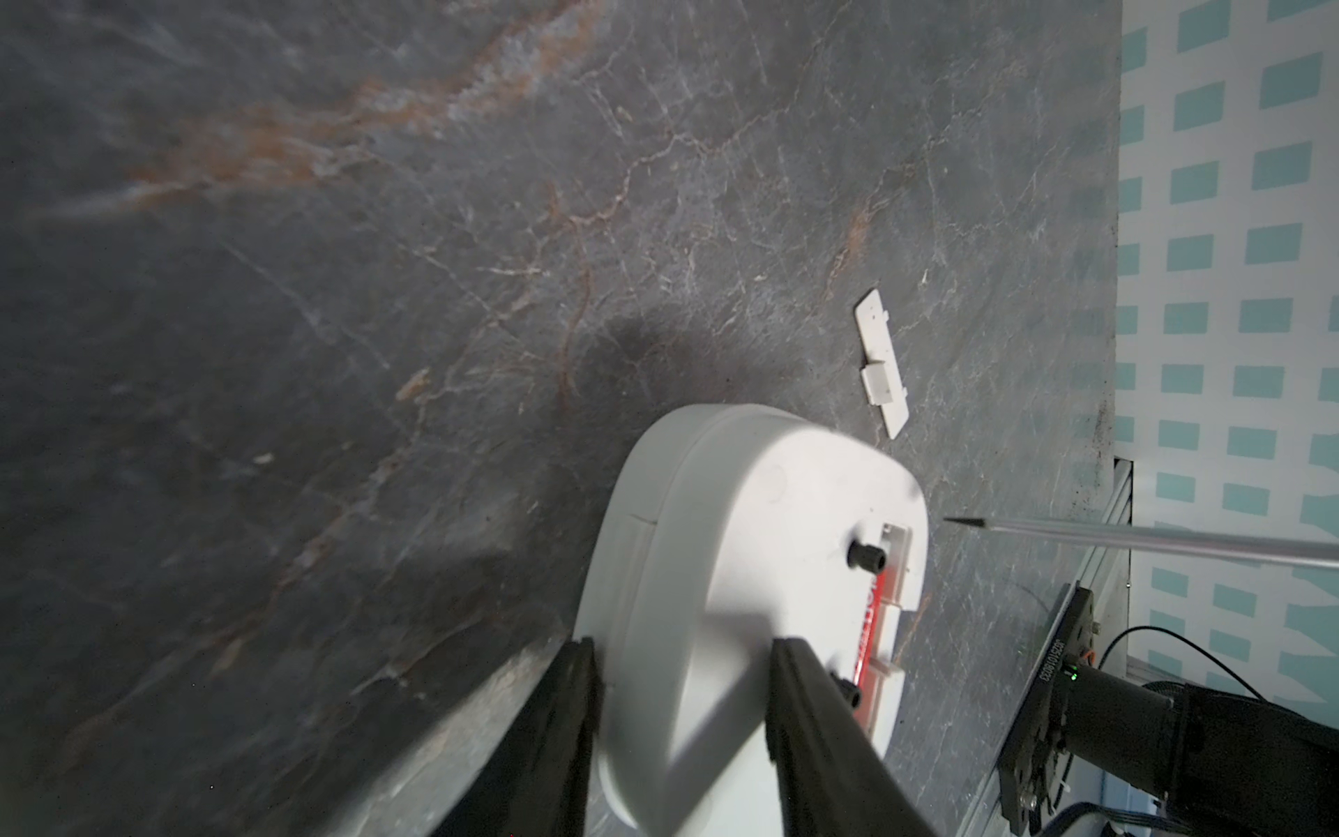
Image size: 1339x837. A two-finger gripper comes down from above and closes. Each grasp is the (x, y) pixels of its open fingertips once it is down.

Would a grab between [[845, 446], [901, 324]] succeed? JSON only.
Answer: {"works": false, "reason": "slips"}

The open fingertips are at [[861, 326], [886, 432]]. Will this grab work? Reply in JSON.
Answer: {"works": true}

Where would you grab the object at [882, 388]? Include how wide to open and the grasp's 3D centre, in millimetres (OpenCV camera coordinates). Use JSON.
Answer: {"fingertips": [[863, 337], [884, 424]], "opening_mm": 36, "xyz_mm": [77, -9, 180]}

